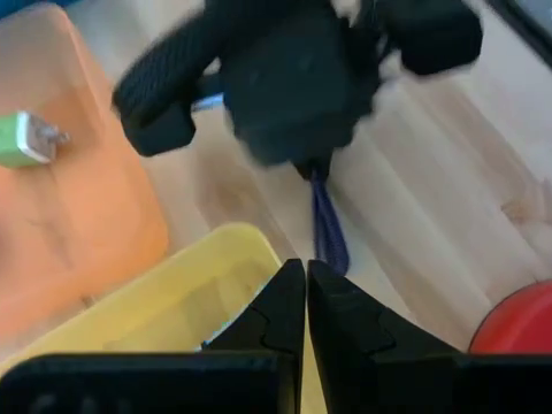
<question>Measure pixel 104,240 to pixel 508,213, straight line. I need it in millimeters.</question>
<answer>Approx. 278 mm</answer>
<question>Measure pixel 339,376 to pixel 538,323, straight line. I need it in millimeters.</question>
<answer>Approx. 201 mm</answer>
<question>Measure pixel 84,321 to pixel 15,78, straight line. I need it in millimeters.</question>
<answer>Approx. 211 mm</answer>
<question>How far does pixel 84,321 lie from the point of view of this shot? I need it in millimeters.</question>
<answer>Approx. 223 mm</answer>
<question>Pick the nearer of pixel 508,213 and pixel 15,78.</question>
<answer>Pixel 508,213</answer>
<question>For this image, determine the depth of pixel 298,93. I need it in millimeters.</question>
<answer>Approx. 141 mm</answer>
